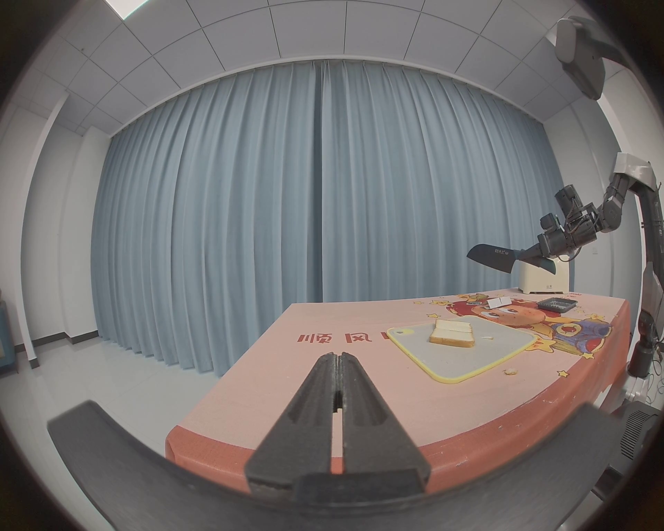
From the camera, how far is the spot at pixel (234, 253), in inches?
45 in

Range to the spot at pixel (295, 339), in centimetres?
35 cm

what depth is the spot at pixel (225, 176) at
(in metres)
1.14 m

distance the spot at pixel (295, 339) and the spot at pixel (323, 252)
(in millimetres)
771 mm

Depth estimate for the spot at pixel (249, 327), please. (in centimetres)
112 cm

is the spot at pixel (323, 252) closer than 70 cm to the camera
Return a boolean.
false

